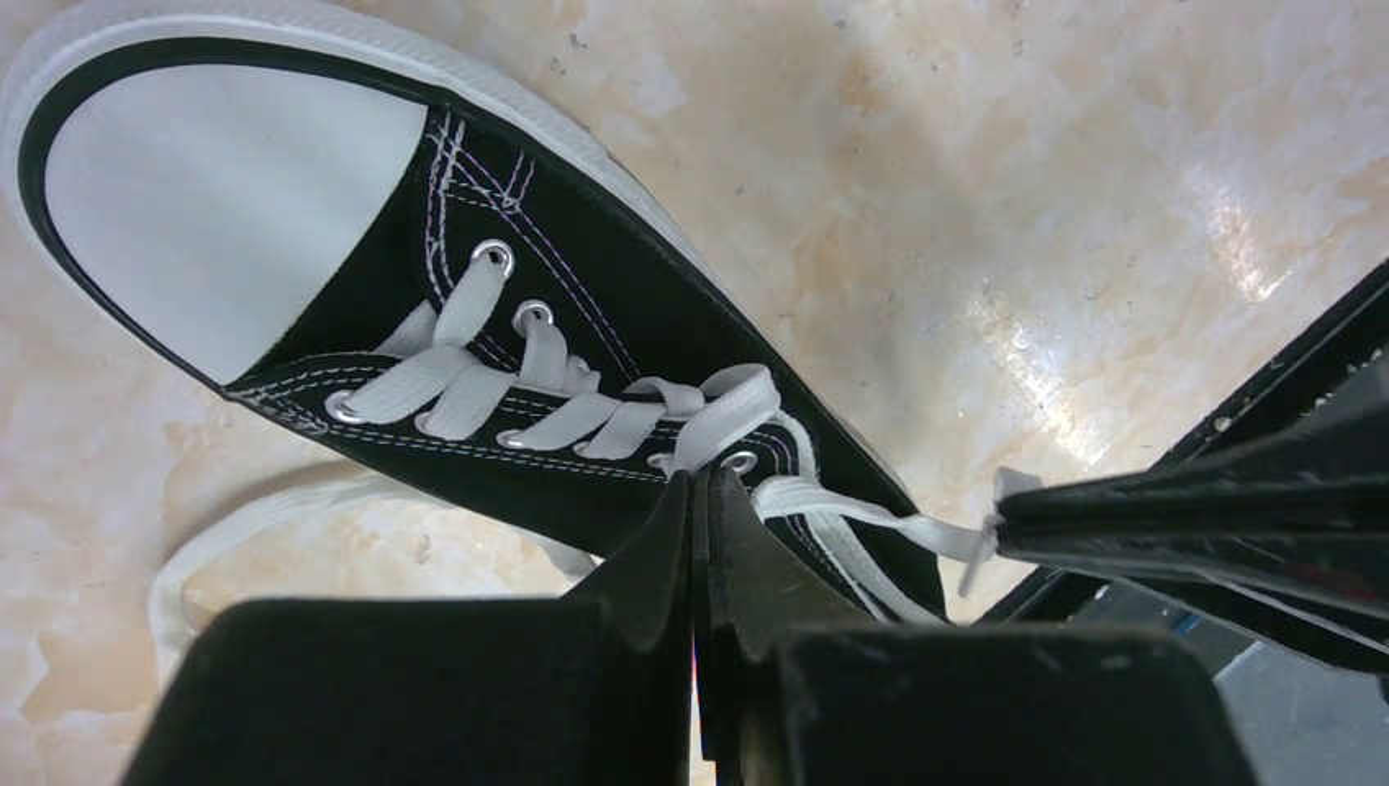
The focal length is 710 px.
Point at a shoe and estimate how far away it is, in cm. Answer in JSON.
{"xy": [344, 221], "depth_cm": 13.0}
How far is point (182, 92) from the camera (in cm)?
11.5
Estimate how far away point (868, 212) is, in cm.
20.3
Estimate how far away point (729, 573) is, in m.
0.090
